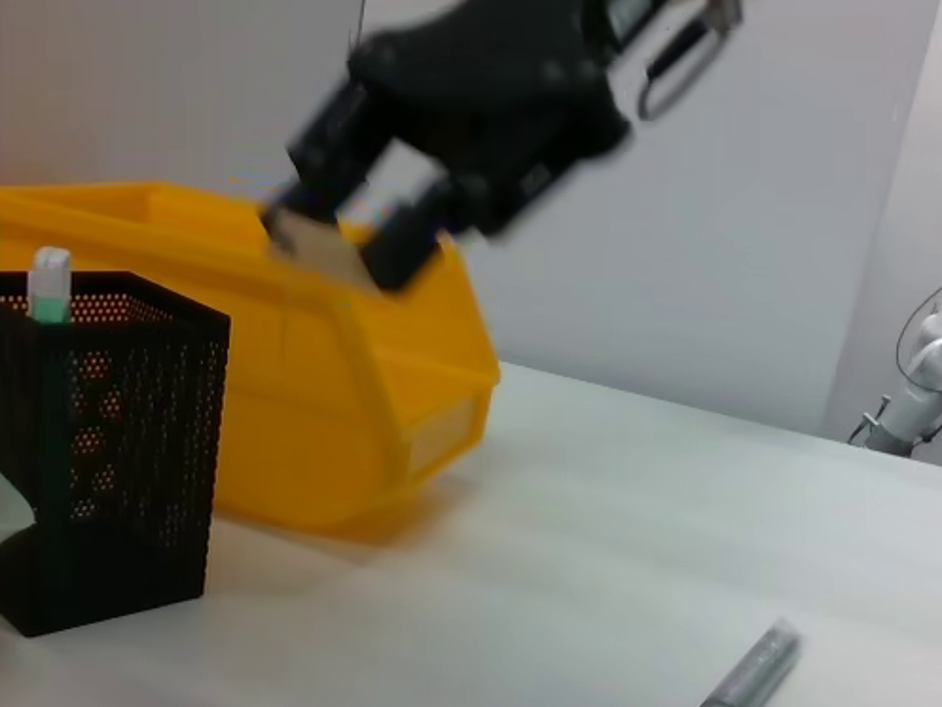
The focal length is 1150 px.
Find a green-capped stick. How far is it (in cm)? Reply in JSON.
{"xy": [48, 283], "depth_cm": 35.2}
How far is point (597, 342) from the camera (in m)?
0.886
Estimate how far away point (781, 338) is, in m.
0.843
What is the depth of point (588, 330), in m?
0.886
